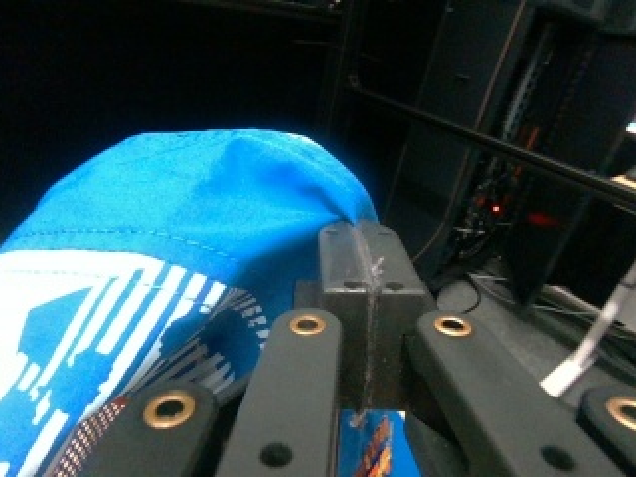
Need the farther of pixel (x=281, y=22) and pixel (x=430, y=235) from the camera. pixel (x=430, y=235)
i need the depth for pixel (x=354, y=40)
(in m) 1.37
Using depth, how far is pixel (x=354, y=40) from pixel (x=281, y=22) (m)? 0.25
